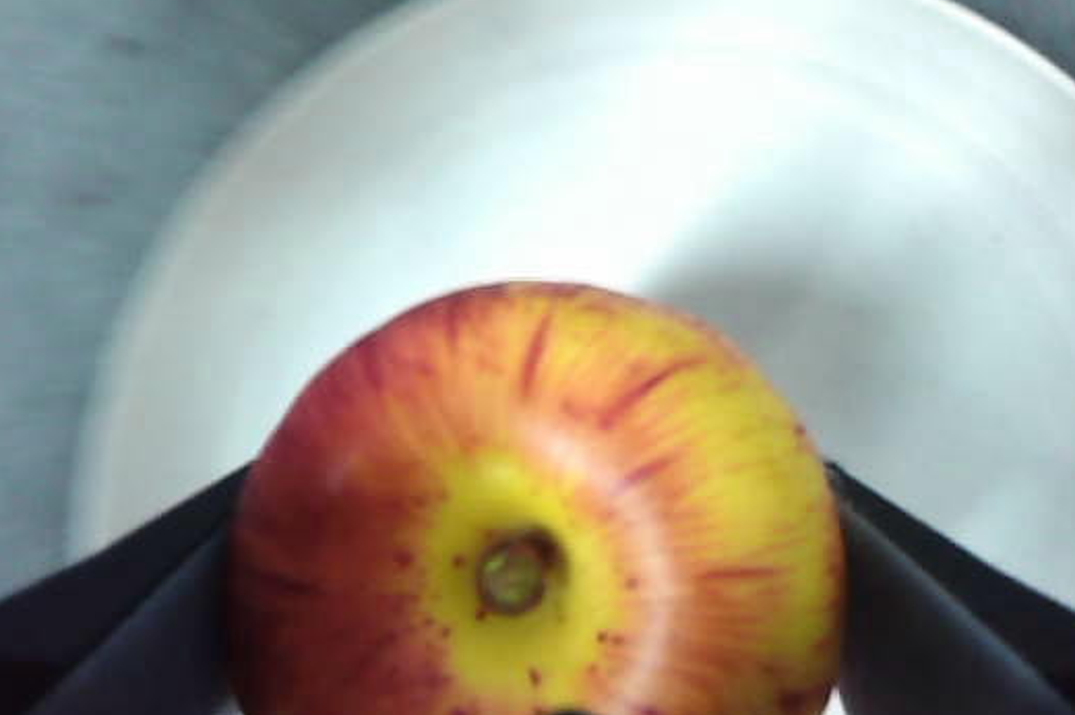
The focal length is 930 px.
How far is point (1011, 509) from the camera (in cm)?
16.0
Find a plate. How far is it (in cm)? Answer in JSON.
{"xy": [782, 143], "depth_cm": 17.9}
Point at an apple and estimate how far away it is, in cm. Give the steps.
Pixel: (538, 503)
Edge pixels: (232, 537), (840, 537)
Size in pixels = 840 - 232 = 608 px
Actual size: about 6.5 cm
Depth = focal length * actual size / size in pixels = 930 * 6.5 / 608 = 9.9 cm
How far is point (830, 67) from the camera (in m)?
0.17
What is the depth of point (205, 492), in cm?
11.0
